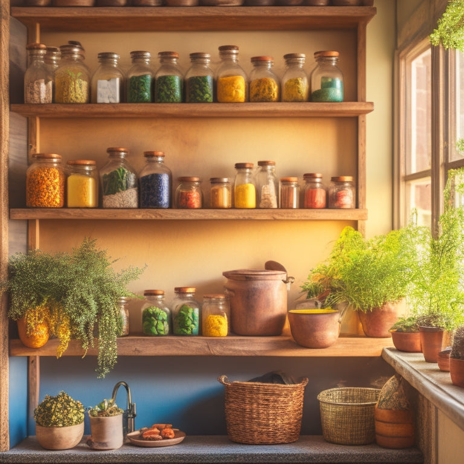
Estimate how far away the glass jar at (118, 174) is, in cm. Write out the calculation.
Opposite edges: (116, 147), (120, 208)
Actual span: about 27.4 cm
Span in the image = sqrt((120 - 116)^2 + (208 - 147)^2) = 61 px
Focal length: about 580 px
Distance = focal length * actual span / span in the image = 580 * 27.4 / 61 = 260.5 cm
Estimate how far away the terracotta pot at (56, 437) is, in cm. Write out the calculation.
Opposite edges: (35, 436), (83, 434)
Actual span: about 20.1 cm
Span in the image = sqrt((83 - 35)^2 + (436 - 434)^2) = 48 px
Distance = focal length * actual span / span in the image = 580 * 20.1 / 48 = 242.9 cm
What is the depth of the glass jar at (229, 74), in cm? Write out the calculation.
Opposite edges: (231, 45), (231, 102)
Actual span: about 25.9 cm
Span in the image = 102 - 45 = 57 px
Distance = focal length * actual span / span in the image = 580 * 25.9 / 57 = 263.5 cm
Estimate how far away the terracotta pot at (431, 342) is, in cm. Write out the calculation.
Opposite edges: (431, 326), (431, 363)
Actual span: about 13.5 cm
Span in the image = 363 - 326 = 37 px
Distance = focal length * actual span / span in the image = 580 * 13.5 / 37 = 211.6 cm
